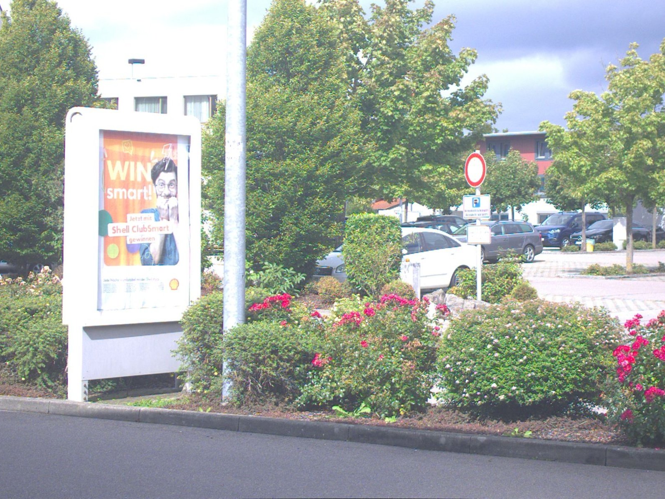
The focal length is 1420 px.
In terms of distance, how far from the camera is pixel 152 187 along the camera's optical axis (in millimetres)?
13482

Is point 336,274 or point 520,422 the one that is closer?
point 520,422

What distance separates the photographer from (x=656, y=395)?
9206 mm

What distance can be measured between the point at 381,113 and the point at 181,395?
643 inches

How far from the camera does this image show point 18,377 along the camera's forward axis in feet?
45.2

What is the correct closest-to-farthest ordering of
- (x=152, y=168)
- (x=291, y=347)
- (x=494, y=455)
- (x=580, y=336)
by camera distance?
1. (x=494, y=455)
2. (x=580, y=336)
3. (x=291, y=347)
4. (x=152, y=168)

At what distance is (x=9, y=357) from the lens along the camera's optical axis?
1384 centimetres

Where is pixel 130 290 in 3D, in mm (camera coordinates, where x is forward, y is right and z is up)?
(13310, -1883, -383)

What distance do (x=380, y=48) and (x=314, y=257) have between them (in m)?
6.30

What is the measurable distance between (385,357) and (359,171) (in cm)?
1658

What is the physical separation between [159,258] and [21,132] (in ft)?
64.0

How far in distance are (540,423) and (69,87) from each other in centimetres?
2401

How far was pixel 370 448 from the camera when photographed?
10186 millimetres

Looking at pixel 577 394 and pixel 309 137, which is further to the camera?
pixel 309 137

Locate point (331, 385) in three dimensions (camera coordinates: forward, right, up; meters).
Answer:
(11.73, -0.01, -1.11)

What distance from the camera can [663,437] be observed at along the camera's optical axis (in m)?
9.28

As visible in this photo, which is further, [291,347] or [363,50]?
[363,50]

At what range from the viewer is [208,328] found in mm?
12683

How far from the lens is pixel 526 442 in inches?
389

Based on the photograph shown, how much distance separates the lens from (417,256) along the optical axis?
29.3 meters

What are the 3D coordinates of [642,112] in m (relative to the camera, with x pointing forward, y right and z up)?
(38.18, 8.33, 3.67)

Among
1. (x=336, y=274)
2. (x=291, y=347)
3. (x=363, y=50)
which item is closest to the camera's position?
(x=291, y=347)

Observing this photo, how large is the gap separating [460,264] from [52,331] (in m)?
17.2
